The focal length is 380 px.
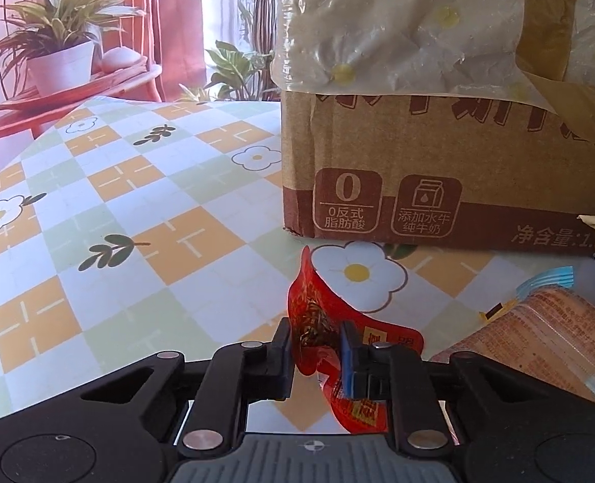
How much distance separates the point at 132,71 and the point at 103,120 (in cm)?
37.8

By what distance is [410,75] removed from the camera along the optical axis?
152 mm

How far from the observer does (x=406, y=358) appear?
91mm

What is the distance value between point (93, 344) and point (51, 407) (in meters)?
0.125

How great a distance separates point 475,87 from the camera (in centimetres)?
15.0

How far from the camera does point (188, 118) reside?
380 mm

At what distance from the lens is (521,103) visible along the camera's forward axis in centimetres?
14.8

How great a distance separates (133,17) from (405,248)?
28.24 inches

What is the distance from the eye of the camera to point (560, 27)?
124 millimetres

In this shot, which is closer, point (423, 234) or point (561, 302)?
point (561, 302)

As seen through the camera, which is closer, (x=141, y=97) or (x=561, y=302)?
(x=561, y=302)

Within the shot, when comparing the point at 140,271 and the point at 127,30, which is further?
the point at 127,30

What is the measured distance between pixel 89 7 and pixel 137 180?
21.17 inches

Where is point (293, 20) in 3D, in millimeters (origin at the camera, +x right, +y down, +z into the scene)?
(-3, -96, 147)

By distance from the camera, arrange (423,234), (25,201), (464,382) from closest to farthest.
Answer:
(464,382)
(423,234)
(25,201)

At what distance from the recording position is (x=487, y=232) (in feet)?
0.687

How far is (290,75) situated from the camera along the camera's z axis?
0.535ft

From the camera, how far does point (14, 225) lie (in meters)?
0.247

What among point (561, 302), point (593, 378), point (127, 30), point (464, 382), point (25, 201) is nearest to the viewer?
point (464, 382)

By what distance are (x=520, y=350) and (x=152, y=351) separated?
161 millimetres

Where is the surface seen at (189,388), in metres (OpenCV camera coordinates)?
(-0.028, 0.037, 0.089)

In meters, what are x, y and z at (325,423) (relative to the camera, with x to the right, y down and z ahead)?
(0.011, 0.076, 0.146)

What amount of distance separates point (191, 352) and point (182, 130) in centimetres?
25.7
